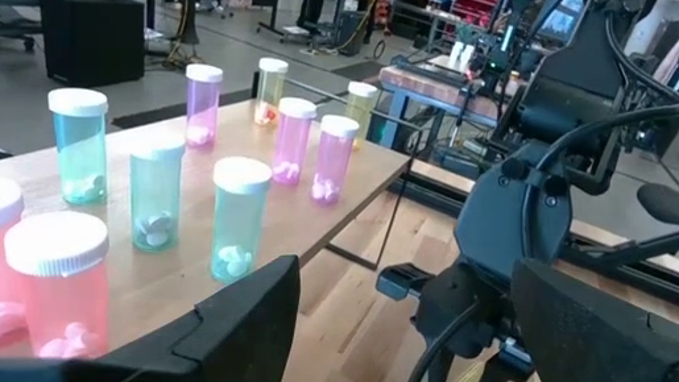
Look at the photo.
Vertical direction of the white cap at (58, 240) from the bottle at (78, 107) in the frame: down
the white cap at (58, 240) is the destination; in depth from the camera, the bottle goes closer
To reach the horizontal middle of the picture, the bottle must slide right.
